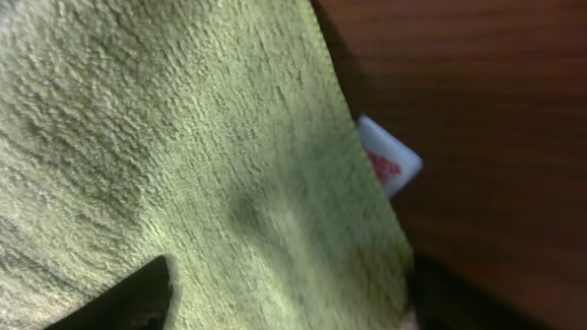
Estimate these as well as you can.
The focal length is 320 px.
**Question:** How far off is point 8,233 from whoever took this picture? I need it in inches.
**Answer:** ~4.6 inches

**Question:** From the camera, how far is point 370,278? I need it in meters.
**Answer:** ~0.098 meters

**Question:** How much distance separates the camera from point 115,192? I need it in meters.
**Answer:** ~0.125 meters

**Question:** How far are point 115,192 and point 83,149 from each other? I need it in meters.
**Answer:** ~0.020 meters

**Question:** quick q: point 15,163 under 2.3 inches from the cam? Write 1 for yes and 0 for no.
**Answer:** 0

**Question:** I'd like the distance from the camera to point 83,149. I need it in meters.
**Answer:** ~0.118 meters

